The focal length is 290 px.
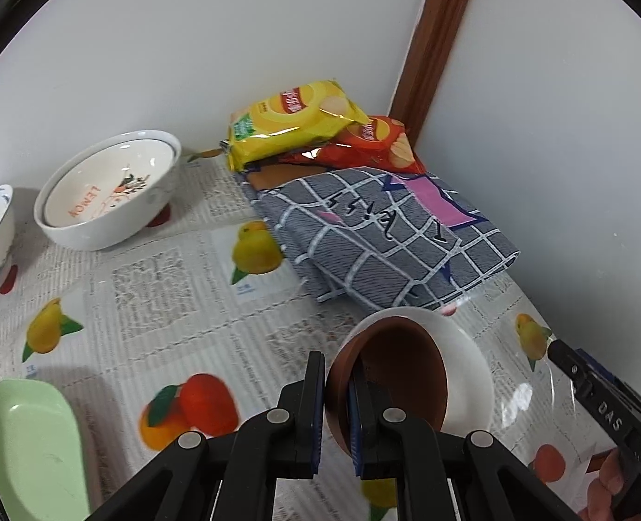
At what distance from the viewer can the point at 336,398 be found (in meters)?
0.09

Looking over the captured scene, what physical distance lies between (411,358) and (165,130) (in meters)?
0.43

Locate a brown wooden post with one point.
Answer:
[430, 45]

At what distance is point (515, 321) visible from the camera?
0.936 feet

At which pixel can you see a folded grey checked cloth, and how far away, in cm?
(384, 235), 29.1 cm

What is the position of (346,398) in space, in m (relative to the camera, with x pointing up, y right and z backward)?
(-0.049, 0.009, -0.092)

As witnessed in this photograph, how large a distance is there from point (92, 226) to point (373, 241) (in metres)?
0.27

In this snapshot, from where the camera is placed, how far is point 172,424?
0.16 m

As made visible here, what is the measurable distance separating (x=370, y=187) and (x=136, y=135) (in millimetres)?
320

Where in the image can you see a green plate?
[32,457]

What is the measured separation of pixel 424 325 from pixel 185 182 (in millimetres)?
335

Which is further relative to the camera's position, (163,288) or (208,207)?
(208,207)

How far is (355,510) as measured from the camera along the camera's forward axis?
0.473ft

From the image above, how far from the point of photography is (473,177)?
47.2 centimetres

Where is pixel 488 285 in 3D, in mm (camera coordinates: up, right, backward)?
(-28, 213, -315)

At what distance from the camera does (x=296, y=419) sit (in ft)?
0.24

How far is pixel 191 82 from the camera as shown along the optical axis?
318mm

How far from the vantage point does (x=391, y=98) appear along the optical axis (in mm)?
518

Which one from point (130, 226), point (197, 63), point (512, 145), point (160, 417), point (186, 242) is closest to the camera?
point (160, 417)

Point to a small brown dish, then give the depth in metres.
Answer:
(393, 374), 0.128 metres

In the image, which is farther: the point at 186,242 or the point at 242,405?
the point at 186,242

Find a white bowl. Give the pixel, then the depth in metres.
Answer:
[468,374], 0.183 metres
